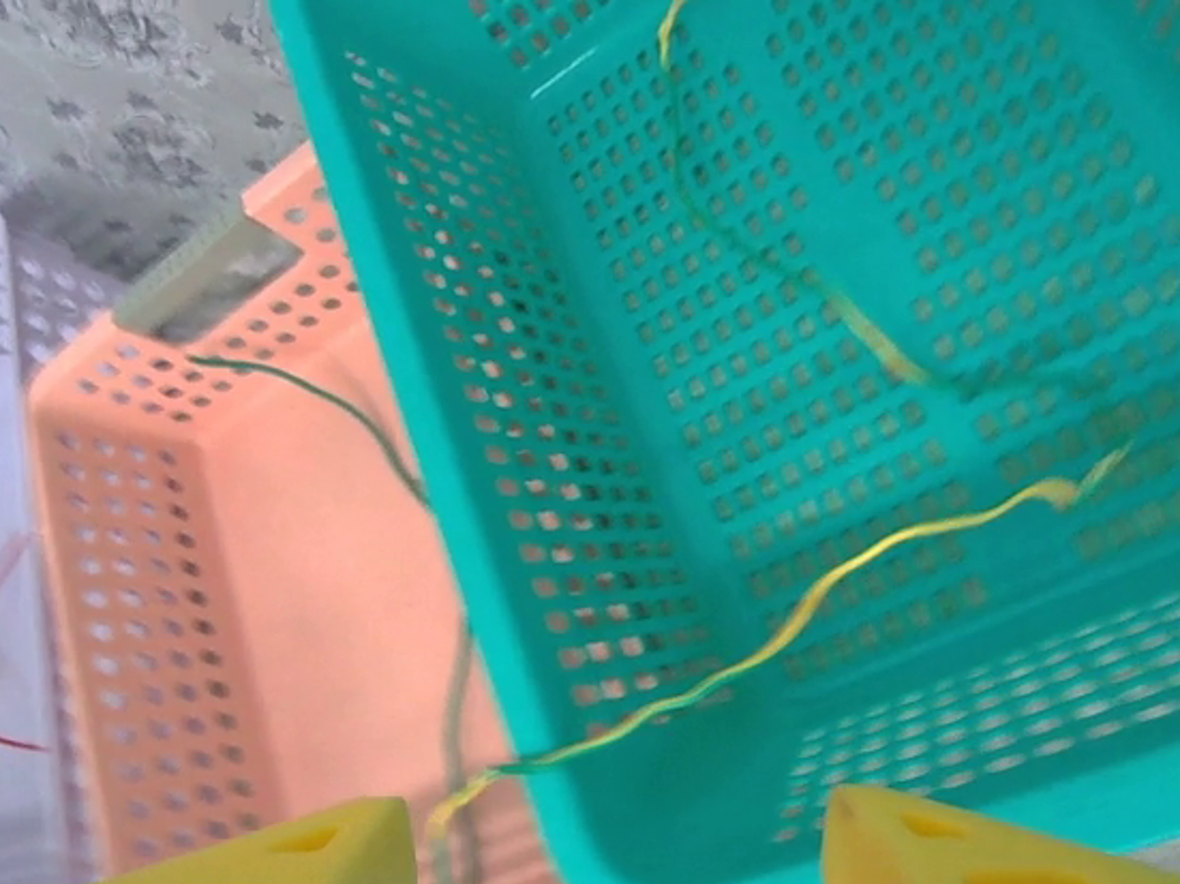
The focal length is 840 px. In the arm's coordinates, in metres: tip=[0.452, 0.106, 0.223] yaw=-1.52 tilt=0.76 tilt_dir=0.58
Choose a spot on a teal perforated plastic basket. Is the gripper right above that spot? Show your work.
Teal perforated plastic basket: at (821, 257)
Going straight down, the gripper lands at: (859, 734)
Offset right in the picture ≈ -0.007 m
Offset up in the picture ≈ 0.162 m
Picture right, in the arm's axes = (cos(yaw), sin(yaw)) = (cos(-1.52), sin(-1.52)) = (0.051, -0.999)
Picture up, in the arm's axes = (-sin(yaw), cos(yaw)) = (0.999, 0.051)
Move = offset right × picture right + offset up × picture up = -0.007 × (0.051, -0.999) + 0.162 × (0.999, 0.051) = (0.161, 0.015) m
Target = tip + move = (0.452, 0.106) + (0.161, 0.015) = (0.613, 0.121) m
Length of the move = √(0.161² + 0.015²) = 0.162 m
Lined up (within 0.02 m)? 0.162 ≥ 0.02, so no
